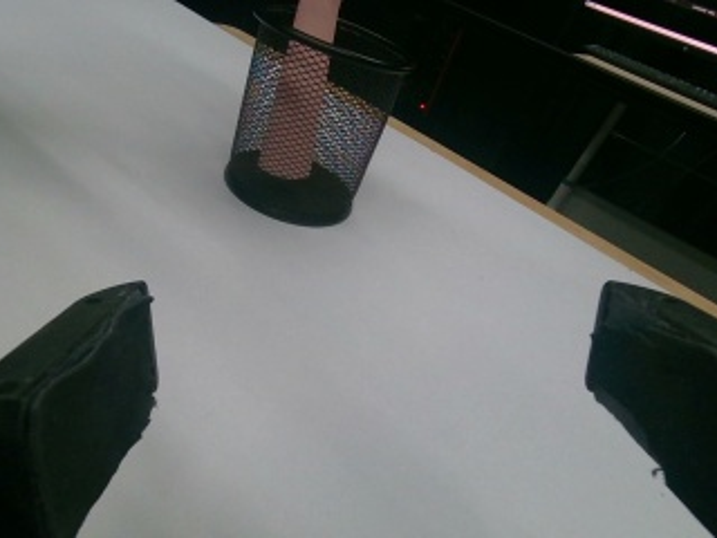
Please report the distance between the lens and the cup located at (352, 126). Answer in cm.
25.6 cm.
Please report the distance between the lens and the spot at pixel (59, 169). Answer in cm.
24.3 cm.
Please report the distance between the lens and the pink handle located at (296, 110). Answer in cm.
24.7 cm.
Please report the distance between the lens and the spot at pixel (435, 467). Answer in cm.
18.1 cm.
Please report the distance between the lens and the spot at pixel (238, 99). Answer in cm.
41.3 cm.
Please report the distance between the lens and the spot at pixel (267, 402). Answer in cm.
17.7 cm.
